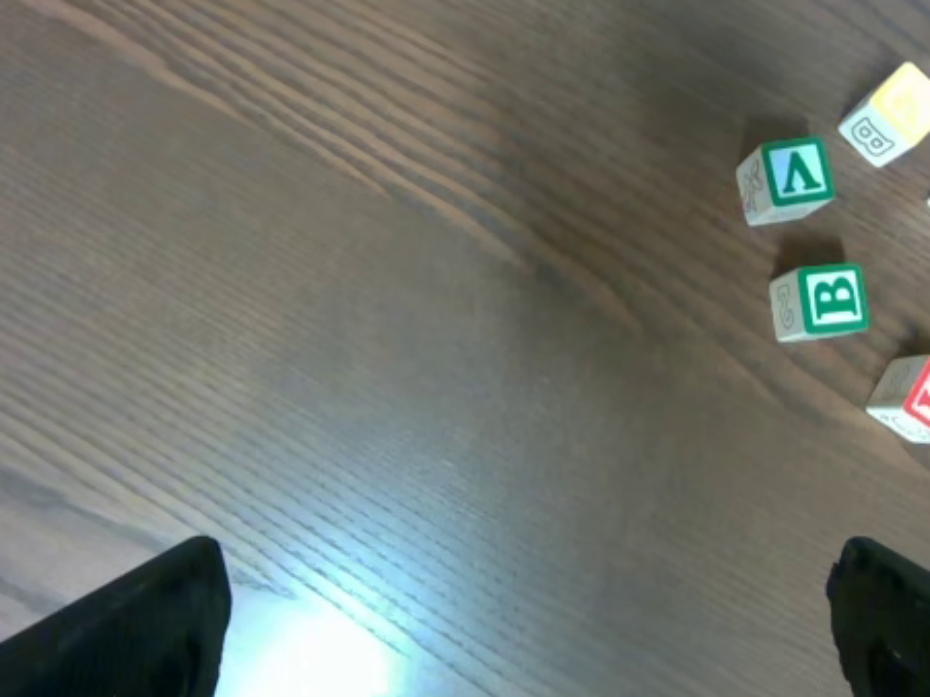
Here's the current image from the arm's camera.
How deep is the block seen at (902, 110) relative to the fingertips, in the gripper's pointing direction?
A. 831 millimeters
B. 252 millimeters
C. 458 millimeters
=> B
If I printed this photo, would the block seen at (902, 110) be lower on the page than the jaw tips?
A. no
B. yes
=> A
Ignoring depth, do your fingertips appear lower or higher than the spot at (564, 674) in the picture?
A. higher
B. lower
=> A
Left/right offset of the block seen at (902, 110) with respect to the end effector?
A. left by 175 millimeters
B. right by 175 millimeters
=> B
